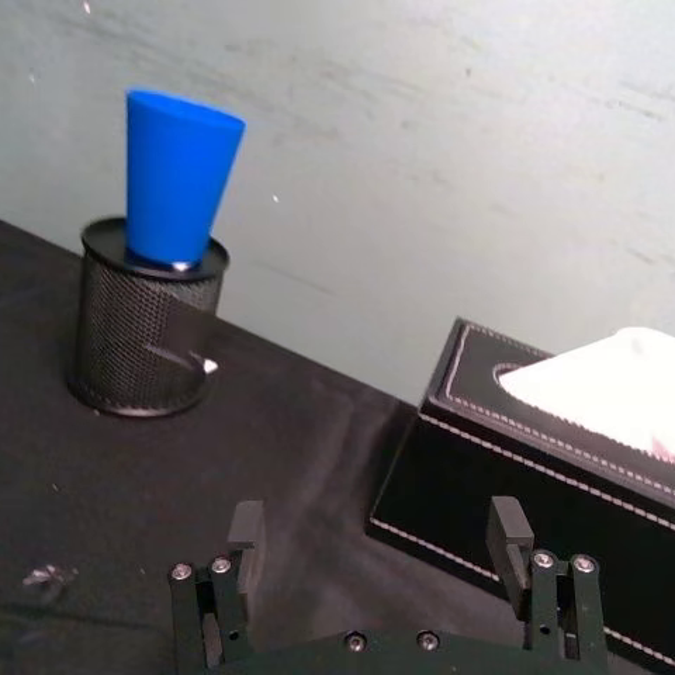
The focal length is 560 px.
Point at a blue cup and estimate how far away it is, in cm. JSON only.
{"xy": [183, 141], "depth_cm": 27.3}
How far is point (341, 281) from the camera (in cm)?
71.9
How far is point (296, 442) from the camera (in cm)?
35.9
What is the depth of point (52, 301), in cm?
42.1
